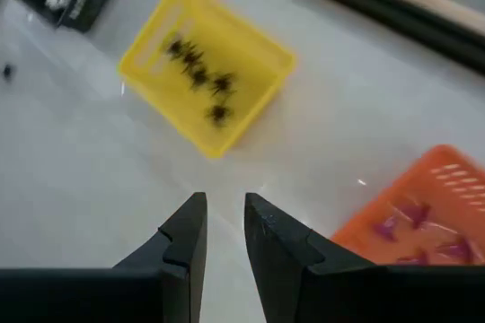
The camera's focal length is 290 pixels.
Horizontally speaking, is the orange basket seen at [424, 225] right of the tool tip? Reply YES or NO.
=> YES
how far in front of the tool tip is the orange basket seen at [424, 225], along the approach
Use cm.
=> Looks like 11.3 cm.
